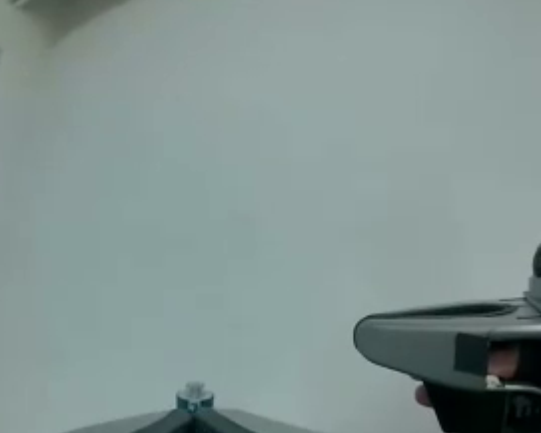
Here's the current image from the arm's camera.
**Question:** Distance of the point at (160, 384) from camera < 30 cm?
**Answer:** no

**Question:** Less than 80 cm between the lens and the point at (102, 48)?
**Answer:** no

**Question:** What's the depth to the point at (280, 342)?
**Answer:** 75.6 cm

